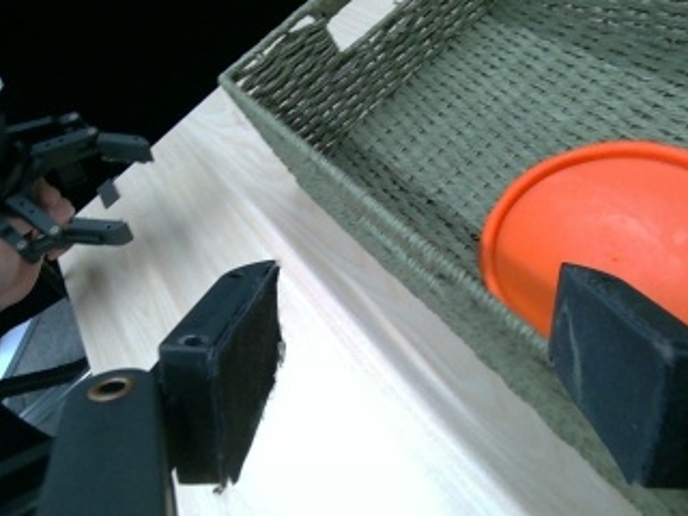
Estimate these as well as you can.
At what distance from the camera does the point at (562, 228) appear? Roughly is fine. 0.27 m
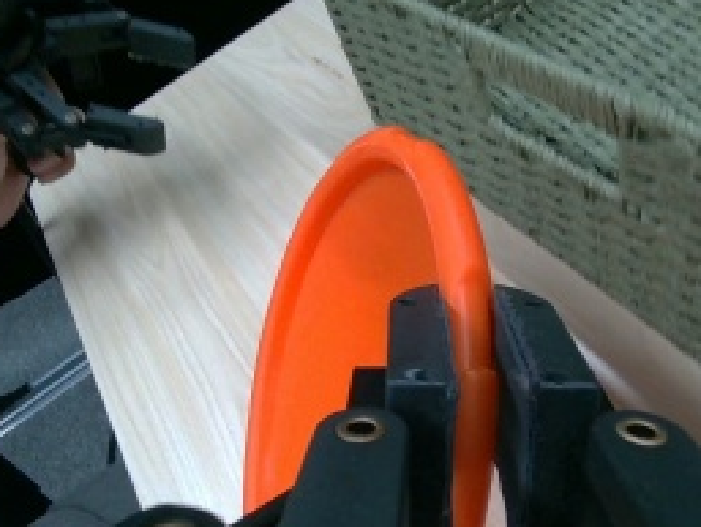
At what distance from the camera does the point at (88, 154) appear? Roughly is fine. 0.56 m
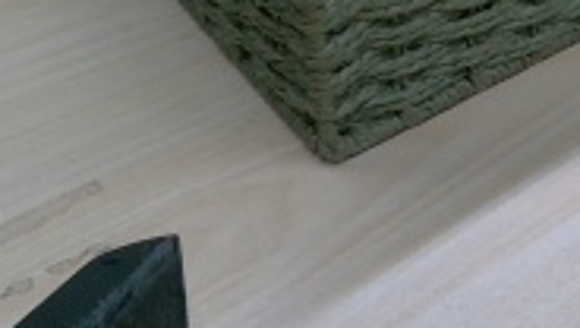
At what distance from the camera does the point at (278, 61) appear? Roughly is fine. 0.23 m
